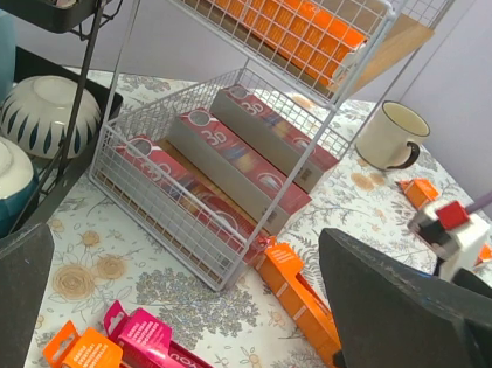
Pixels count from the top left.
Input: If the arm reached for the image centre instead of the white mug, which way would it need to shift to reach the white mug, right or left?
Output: right
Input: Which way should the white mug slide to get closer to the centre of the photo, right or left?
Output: left
